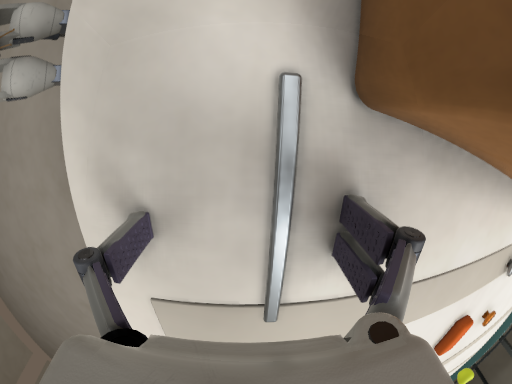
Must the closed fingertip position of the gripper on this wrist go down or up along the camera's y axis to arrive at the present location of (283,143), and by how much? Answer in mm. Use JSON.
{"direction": "up", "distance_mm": 46}

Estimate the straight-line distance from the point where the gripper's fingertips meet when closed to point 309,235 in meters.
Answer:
0.042

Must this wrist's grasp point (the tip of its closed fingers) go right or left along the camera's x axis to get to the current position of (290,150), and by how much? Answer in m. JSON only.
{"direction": "right", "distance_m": 0.024}

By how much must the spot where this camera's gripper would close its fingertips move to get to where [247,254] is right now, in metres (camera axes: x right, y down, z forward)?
(0.001, 0.019, 0.008)

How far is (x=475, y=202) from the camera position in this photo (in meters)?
0.138

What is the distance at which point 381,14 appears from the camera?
6.5 cm

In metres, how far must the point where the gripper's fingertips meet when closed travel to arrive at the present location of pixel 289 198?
0.033

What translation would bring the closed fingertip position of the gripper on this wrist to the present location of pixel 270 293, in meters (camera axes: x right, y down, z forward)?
(0.017, 0.051, 0.014)

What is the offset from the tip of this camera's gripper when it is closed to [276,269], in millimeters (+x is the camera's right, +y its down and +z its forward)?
(20, 29, 7)

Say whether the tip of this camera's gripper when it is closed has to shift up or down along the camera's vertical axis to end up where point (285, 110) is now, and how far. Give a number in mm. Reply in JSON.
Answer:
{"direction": "up", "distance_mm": 62}

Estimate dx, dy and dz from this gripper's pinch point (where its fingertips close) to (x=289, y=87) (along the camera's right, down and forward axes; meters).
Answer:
(0.023, -0.074, -0.031)

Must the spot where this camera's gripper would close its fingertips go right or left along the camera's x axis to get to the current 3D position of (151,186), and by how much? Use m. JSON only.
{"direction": "left", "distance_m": 0.055}

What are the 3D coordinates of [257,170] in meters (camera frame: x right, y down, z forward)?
(0.001, -0.012, 0.118)

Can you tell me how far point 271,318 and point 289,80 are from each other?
0.549 ft

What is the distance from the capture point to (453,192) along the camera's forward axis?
0.431 feet

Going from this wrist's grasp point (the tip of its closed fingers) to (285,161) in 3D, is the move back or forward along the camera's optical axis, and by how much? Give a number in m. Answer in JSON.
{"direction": "back", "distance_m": 0.018}

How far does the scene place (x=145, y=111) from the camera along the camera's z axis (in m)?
0.103

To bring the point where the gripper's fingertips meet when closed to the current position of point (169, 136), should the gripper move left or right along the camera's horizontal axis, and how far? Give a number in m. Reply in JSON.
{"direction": "left", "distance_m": 0.040}
